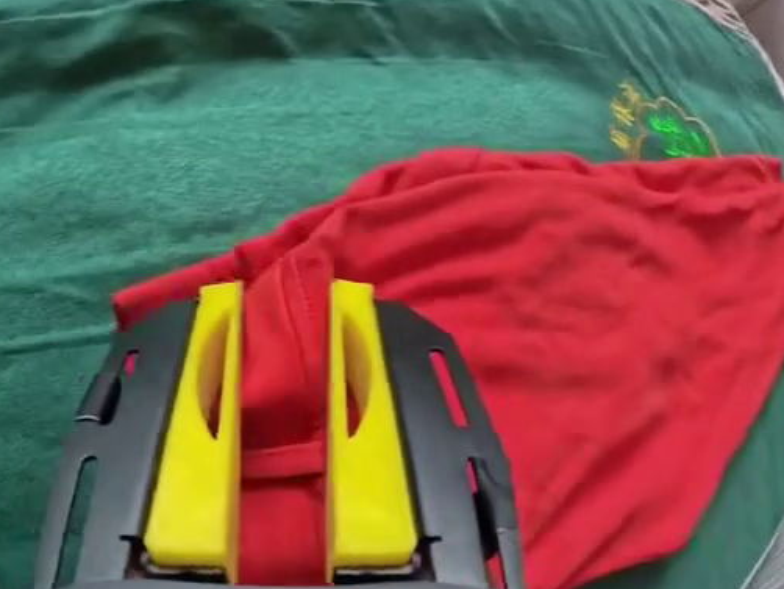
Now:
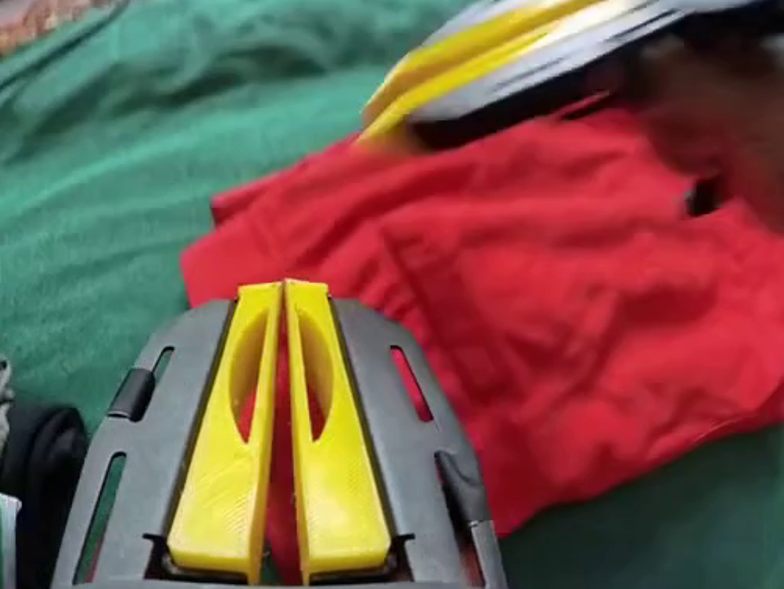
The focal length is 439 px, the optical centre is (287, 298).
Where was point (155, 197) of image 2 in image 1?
[35, 259]
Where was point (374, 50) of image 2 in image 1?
[356, 31]
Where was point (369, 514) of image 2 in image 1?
moved
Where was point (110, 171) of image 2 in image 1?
out of view
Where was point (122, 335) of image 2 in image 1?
[10, 471]
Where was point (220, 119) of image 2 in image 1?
[131, 121]
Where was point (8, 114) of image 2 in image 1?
out of view
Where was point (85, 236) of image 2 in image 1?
out of view
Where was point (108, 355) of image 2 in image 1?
out of view
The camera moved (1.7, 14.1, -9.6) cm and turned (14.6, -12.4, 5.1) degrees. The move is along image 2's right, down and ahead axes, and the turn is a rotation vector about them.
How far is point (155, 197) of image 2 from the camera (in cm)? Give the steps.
Match in image 1: (35, 259)
Lens distortion: too large to triangulate
Estimated depth: about 36.6 cm
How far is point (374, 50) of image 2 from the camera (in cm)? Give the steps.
Match in image 1: (356, 31)
Lens distortion: too large to triangulate
Estimated depth: about 46.5 cm
